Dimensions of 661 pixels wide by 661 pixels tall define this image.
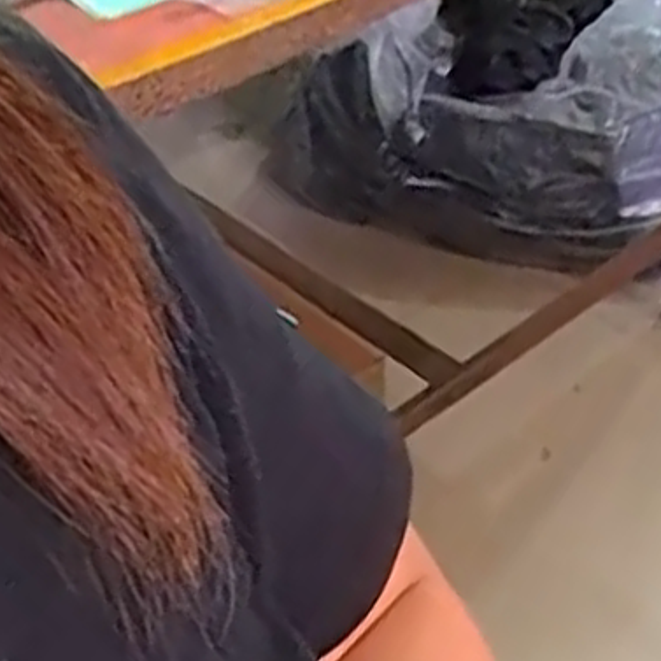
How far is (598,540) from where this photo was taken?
1626 mm

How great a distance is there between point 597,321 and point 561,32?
602 mm

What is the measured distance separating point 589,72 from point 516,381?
0.622 m

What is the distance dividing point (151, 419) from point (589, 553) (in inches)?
58.88

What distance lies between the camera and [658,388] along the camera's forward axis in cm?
165.7

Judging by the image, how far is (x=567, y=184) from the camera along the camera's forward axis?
5.883 ft

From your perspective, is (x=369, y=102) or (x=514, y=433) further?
(x=369, y=102)

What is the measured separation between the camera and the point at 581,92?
1797mm

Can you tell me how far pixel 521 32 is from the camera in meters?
2.004

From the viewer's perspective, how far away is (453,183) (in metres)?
1.795

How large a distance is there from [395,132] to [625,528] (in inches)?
27.54

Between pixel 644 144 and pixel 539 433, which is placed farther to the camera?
pixel 644 144

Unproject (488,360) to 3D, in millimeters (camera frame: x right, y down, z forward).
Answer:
(214, 39, 1566)

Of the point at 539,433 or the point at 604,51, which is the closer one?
the point at 539,433

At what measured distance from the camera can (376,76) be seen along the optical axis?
184.5cm

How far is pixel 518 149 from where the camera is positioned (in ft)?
5.856

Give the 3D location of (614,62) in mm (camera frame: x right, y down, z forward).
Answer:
(467, -441, 1862)

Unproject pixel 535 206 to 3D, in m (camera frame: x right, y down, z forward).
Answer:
(0.321, -0.195, 1.788)

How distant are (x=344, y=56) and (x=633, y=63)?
18.49 inches

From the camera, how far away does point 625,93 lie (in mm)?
1776

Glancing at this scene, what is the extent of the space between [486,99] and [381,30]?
212 millimetres
